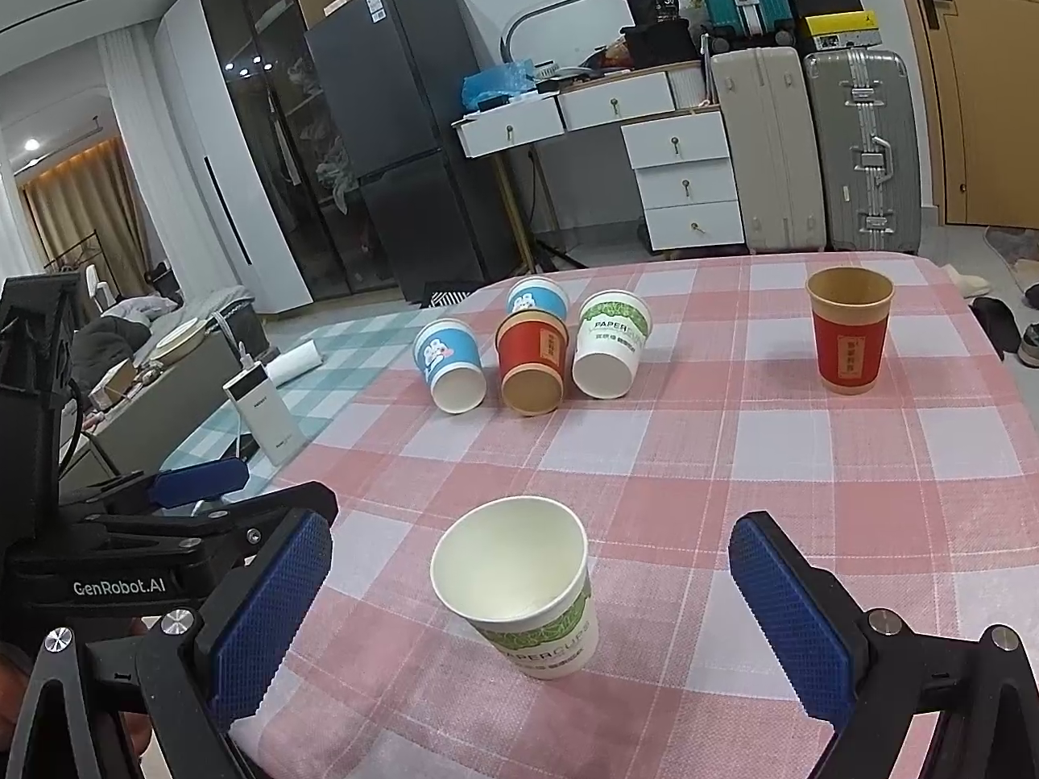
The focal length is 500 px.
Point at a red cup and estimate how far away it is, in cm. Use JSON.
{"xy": [531, 338], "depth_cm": 45.6}
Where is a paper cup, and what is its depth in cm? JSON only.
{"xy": [612, 316], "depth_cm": 44.2}
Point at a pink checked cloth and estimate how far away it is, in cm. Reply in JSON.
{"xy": [666, 756], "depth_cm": 17.8}
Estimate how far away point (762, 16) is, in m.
1.14
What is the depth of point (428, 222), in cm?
209.3
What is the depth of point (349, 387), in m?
0.87
